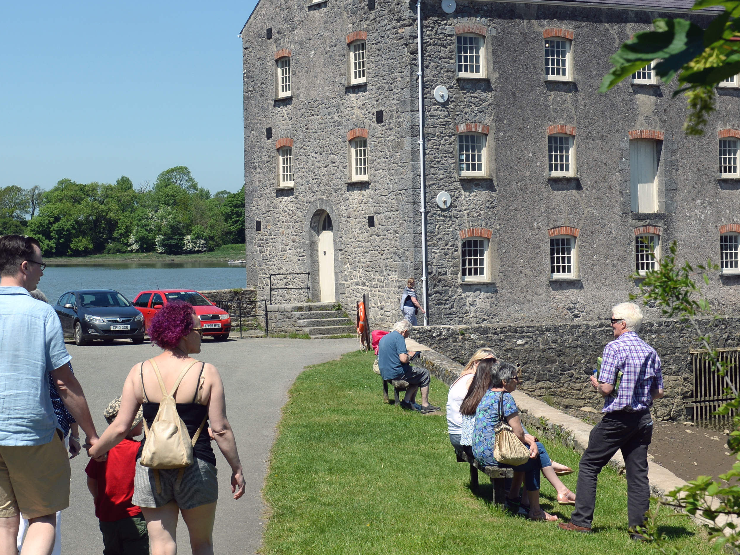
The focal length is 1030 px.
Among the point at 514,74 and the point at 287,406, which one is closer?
the point at 287,406

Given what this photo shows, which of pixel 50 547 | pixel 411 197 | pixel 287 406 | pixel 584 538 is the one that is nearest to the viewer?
pixel 50 547

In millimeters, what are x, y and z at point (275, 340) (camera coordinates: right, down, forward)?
(-2719, 1798, 29766)

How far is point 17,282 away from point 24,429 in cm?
86

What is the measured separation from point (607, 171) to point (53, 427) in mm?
28000

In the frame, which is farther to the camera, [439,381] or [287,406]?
[439,381]

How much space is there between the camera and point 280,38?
111 feet

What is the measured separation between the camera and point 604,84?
233 cm

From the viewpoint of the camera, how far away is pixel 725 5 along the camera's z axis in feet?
7.75

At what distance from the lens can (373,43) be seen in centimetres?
3033

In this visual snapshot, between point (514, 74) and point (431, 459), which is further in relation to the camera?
point (514, 74)

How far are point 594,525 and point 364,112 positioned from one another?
72.9 feet

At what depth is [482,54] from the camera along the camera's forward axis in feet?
99.4

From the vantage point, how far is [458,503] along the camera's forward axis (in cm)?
1033

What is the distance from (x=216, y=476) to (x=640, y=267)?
88.1 ft

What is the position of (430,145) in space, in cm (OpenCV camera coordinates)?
(171, -378, 2957)

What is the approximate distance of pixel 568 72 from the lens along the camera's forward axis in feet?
104

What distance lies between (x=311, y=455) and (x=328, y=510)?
2905 mm

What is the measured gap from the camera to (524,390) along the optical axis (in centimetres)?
2725

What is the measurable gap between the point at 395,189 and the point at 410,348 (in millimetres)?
8934

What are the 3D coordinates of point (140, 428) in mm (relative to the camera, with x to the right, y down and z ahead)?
(-1460, 959, 6563)

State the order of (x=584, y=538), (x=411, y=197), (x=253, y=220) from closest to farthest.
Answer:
1. (x=584, y=538)
2. (x=411, y=197)
3. (x=253, y=220)

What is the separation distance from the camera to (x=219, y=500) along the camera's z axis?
33.9 ft
